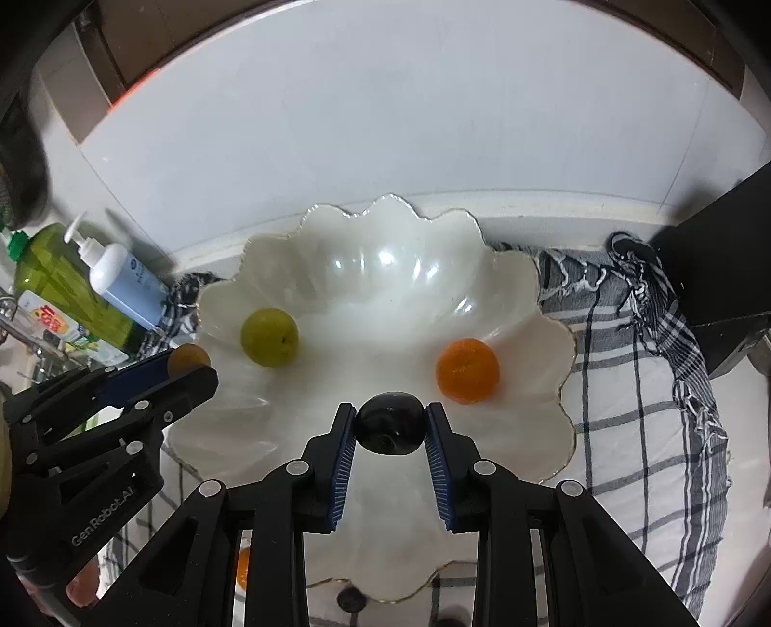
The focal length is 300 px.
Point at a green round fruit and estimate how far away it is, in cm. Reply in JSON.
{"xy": [269, 332], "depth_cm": 21.7}
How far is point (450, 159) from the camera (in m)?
0.211
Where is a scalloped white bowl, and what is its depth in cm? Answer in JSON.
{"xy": [378, 288], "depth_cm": 25.7}
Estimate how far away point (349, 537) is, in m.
0.158
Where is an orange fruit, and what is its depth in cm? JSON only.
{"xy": [467, 366], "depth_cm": 19.0}
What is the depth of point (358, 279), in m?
0.259
